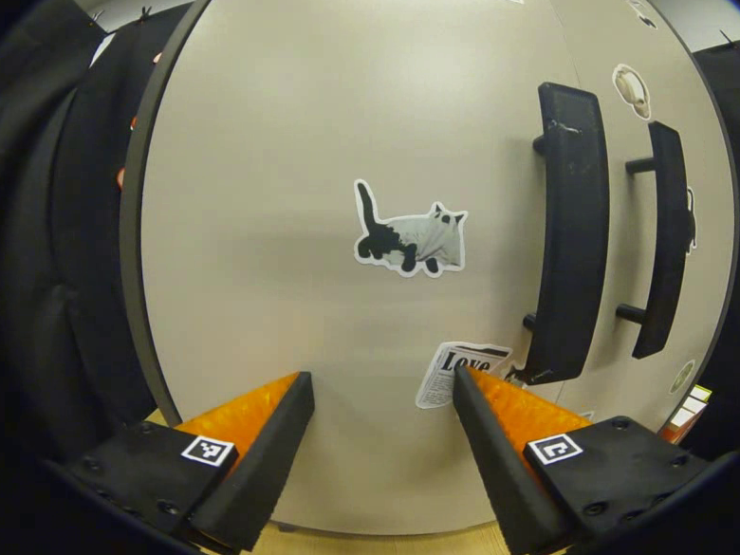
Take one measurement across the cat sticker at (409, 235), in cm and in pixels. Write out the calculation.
Physical size ≈ 5.6 cm
Endpoints: (360, 221), (464, 252)
Size in pixels = √((464 - 360)² + (252 - 221)²) = 109 px
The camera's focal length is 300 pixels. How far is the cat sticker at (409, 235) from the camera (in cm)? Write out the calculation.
Distance from the camera = focal length × physical size / size in pixels = 300 × 5.6 / 109 = 15.4 cm
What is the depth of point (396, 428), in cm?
15.3
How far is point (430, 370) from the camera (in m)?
0.152
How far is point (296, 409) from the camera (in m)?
0.117
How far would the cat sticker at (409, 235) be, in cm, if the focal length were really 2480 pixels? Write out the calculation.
Distance from the camera = focal length × physical size / size in pixels = 2480 × 5.6 / 109 = 127.4 cm
